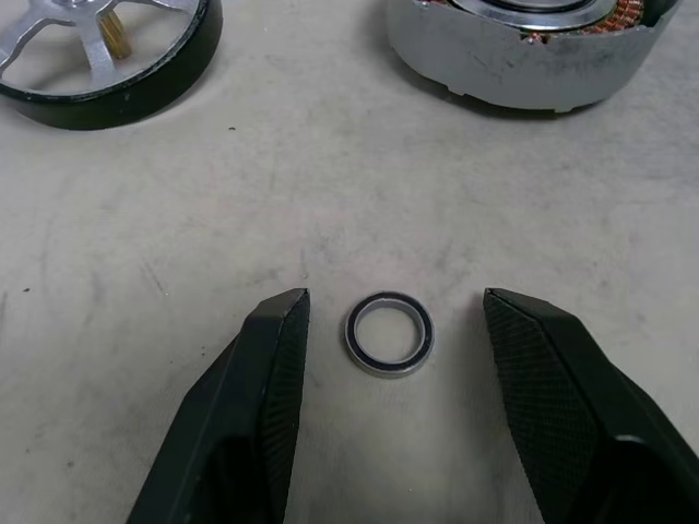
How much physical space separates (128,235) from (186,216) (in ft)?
0.055

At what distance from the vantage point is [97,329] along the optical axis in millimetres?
107

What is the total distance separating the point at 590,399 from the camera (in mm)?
61

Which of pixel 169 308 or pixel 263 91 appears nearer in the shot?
pixel 169 308

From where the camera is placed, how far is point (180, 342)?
0.105 metres

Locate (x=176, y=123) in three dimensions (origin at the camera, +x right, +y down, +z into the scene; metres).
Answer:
(-0.057, -0.046, 0.141)

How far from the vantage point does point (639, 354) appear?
0.100 metres

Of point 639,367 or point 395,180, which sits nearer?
point 639,367

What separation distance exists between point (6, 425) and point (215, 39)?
130 mm

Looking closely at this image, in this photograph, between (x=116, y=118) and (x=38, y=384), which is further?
(x=116, y=118)

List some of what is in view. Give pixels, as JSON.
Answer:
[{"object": "small ring", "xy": [388, 332]}]

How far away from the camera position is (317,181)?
128mm

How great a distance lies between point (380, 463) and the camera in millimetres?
89

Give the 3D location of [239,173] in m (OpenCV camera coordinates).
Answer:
(-0.033, -0.028, 0.130)

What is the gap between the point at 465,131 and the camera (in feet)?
0.447

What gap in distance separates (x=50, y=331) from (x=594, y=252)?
14.3 cm

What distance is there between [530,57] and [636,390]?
9.2 cm

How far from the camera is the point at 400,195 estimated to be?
0.125 meters
